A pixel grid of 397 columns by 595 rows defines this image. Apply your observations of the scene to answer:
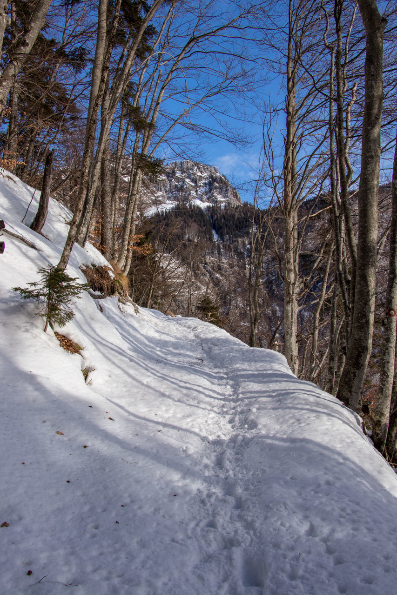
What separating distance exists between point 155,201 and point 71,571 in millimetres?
11721

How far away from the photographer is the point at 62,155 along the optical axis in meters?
13.4

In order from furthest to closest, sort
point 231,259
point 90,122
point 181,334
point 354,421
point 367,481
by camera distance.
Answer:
point 231,259, point 181,334, point 90,122, point 354,421, point 367,481

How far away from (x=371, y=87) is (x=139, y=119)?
791cm

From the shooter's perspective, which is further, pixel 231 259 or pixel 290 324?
pixel 231 259

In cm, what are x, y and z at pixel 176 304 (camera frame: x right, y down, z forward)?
(-203, 63, 2611)

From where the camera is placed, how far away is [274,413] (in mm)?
3805

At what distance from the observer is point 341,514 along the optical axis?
2.02 metres

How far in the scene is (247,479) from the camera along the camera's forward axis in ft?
8.66

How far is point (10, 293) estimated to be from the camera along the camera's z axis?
3.70 metres

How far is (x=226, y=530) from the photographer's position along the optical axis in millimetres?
2055

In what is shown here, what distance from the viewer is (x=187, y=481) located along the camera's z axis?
2.59 m

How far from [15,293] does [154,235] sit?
2014 cm

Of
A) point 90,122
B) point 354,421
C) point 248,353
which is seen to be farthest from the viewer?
point 248,353

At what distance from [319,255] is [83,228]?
25.4 ft

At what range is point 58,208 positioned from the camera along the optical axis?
8531mm

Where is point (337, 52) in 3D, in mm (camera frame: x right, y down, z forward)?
(2516, -4438, 5094)

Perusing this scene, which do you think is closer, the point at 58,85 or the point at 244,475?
the point at 244,475

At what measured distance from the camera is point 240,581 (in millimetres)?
1665

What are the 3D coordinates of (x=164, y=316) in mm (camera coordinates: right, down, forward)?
(-1497, 840, 12250)

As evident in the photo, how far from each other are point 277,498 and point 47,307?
10.8 ft

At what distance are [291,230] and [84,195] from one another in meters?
4.88

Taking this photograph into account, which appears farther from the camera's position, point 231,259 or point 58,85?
point 231,259
